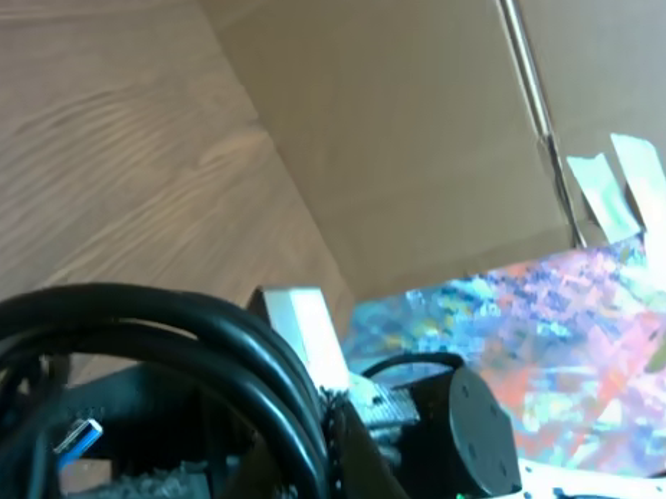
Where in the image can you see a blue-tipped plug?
[81,439]

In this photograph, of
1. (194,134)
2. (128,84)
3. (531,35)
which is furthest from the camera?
(531,35)

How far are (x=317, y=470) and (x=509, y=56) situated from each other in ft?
2.562

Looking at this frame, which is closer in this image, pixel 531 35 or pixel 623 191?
pixel 531 35

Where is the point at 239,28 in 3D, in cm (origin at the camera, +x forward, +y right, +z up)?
(78.2, -15.8, 37.3)

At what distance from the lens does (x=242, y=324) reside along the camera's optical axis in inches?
3.27

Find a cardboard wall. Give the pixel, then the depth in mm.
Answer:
[436, 124], 798 mm

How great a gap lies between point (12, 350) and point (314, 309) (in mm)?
96

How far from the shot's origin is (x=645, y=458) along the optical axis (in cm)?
102.6

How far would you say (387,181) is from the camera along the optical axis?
867 mm

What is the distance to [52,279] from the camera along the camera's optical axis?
0.396 m

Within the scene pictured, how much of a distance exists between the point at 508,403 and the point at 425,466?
0.957 meters

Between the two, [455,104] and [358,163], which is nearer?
[455,104]

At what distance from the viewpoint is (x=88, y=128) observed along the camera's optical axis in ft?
1.578

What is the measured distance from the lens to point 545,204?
822mm

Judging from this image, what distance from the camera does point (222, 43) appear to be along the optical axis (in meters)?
0.801

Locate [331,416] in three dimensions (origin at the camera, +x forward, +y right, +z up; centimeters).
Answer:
(8.4, 0.0, -3.0)

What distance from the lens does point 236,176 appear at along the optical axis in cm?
71.7

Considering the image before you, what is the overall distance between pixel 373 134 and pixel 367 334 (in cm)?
47.0
